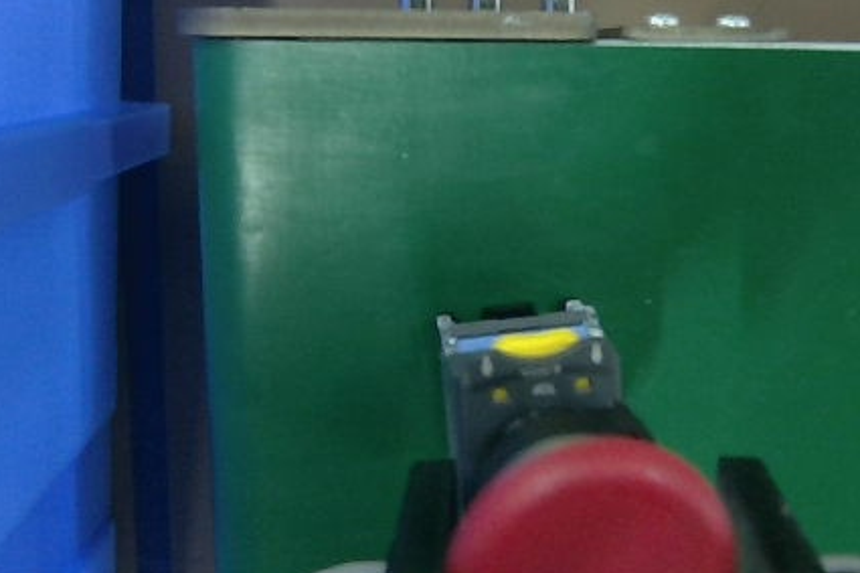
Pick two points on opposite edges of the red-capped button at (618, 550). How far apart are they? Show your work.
True size ≈ 4.0 cm
Opposite edges: (450, 550), (735, 550)
Size in the image = 735 - 450 = 285 px
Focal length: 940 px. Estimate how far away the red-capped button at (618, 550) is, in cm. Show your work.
Depth = focal length · true size / size in the image = 940 · 4.0 / 285 = 13.2 cm
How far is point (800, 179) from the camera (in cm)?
19.1
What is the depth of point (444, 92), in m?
0.183
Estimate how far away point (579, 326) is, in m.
0.172
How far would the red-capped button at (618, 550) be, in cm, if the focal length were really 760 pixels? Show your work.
Depth = focal length · true size / size in the image = 760 · 4.0 / 285 = 10.7 cm
